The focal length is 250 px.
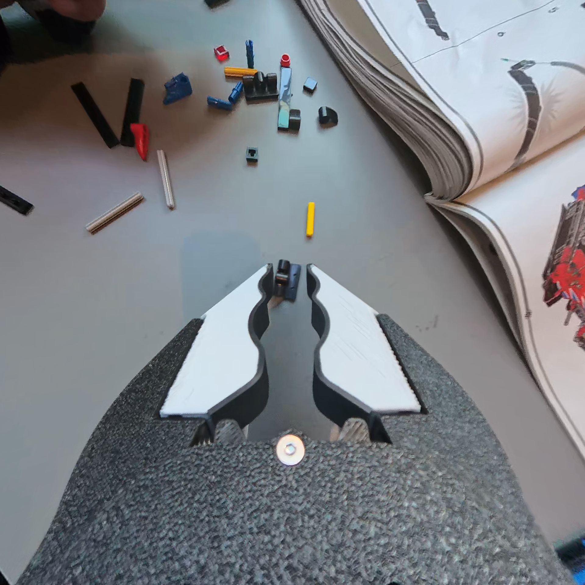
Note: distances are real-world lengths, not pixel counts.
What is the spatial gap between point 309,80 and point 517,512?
23.9 cm

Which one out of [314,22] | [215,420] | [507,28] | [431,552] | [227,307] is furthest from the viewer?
[314,22]

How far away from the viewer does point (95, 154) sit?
162 millimetres

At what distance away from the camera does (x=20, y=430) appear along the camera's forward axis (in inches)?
5.50

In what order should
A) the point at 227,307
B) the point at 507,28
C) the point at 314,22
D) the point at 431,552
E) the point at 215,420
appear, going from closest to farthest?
the point at 431,552
the point at 215,420
the point at 227,307
the point at 507,28
the point at 314,22

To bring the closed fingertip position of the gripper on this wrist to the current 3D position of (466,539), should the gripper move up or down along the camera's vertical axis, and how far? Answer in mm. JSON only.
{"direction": "down", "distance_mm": 55}

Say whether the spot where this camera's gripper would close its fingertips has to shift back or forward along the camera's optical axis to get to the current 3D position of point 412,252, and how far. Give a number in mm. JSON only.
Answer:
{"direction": "forward", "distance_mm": 23}

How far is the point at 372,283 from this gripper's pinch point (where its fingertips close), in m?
0.059

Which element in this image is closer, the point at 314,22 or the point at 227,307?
the point at 227,307

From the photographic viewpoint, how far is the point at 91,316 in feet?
0.494

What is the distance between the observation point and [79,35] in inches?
6.63

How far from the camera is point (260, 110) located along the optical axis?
0.177 meters

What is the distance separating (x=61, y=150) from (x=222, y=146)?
0.103 meters

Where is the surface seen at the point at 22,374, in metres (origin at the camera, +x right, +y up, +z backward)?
(-0.158, -0.048, -0.143)

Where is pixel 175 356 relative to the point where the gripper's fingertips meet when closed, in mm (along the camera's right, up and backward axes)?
(-37, -34, 75)

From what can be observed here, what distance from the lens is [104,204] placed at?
159mm

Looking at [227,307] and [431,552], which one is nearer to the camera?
[431,552]

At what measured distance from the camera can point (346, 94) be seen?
18.5 centimetres

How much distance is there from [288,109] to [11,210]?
19.1 cm

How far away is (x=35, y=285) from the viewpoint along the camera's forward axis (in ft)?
0.490

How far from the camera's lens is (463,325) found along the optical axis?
172 mm

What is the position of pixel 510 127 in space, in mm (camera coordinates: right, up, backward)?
(123, 93, -138)

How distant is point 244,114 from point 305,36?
0.270 ft

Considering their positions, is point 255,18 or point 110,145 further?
point 255,18

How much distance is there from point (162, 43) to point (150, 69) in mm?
23

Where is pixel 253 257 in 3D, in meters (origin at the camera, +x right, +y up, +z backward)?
(-0.026, 0.024, -0.165)

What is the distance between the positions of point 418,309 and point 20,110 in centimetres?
29.7
